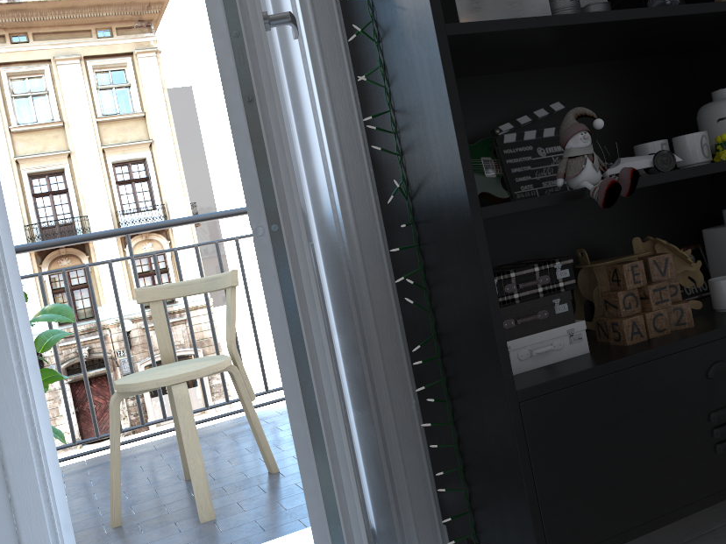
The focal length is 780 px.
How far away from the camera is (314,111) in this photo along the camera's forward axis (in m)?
1.56

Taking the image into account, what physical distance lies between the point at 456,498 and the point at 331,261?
1.75 feet

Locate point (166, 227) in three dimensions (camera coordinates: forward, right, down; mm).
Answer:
(3610, -912, -208)

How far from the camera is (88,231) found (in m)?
22.2

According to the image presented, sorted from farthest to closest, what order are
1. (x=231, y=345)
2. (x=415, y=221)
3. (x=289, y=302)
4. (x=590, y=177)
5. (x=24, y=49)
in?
1. (x=24, y=49)
2. (x=231, y=345)
3. (x=415, y=221)
4. (x=590, y=177)
5. (x=289, y=302)

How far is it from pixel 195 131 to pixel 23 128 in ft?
73.9

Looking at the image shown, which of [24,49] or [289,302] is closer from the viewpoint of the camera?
[289,302]

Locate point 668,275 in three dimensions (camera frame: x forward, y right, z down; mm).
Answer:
(1503, 593, 7)

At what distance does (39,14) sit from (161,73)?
3.66m

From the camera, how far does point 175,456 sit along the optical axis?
10.6 ft

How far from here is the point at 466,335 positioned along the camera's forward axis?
134 cm

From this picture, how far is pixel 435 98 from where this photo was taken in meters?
1.27

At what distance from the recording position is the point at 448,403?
1.45 meters

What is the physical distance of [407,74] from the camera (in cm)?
135

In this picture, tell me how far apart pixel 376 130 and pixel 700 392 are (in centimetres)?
77

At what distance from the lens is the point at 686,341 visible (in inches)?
55.3

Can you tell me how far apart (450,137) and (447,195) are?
100 millimetres

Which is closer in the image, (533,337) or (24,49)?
(533,337)

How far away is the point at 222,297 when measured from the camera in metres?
44.5

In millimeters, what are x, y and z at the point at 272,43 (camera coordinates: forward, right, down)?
(1610, -189, -477)

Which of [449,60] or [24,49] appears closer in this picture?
[449,60]

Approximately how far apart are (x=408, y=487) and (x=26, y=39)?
23932 mm

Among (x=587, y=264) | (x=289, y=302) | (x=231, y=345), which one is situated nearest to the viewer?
(x=289, y=302)
